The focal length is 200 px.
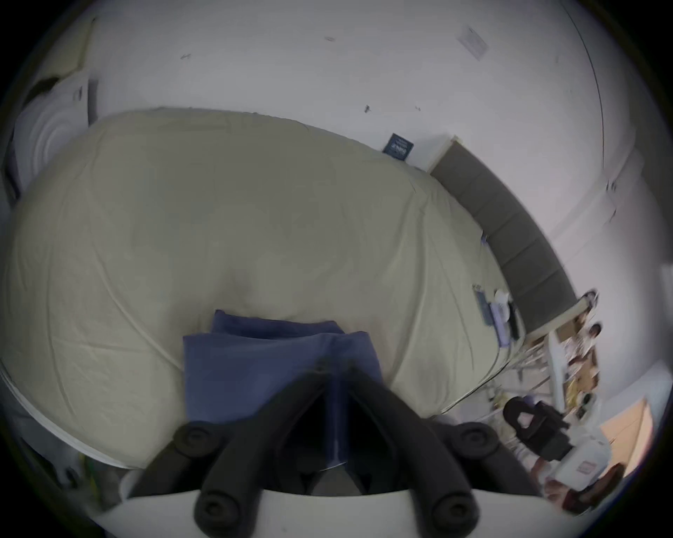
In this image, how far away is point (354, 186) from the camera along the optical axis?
1.896 ft

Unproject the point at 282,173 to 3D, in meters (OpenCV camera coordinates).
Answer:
(-0.137, -0.244, 0.454)

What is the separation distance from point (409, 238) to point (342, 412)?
1.796ft

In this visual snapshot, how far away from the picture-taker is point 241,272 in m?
0.269

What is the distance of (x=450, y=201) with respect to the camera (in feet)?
3.323

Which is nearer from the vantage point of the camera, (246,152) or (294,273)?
(294,273)

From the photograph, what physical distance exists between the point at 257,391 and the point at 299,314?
0.138 m

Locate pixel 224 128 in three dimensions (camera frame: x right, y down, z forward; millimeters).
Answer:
(-368, -463, 479)

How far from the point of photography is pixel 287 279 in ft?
0.985

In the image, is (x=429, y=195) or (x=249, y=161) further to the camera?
(x=429, y=195)

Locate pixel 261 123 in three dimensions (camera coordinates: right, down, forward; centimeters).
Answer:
(-29.4, -57.0, 60.7)

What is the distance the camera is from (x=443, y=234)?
69.5 centimetres

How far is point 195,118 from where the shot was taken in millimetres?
453

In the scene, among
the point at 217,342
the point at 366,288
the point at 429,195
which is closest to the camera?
the point at 217,342

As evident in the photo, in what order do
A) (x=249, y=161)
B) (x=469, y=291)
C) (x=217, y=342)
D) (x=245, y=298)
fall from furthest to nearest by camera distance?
(x=469, y=291)
(x=249, y=161)
(x=245, y=298)
(x=217, y=342)

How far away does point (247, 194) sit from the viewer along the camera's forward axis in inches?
14.12

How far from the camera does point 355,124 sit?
0.905m

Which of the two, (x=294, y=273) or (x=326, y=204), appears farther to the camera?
(x=326, y=204)

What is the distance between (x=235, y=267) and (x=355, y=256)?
0.232 metres

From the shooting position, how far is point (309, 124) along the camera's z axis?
2.864 feet

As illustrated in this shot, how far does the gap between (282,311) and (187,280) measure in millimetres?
141

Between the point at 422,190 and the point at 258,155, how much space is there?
78.8 centimetres

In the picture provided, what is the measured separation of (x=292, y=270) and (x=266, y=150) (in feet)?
1.358
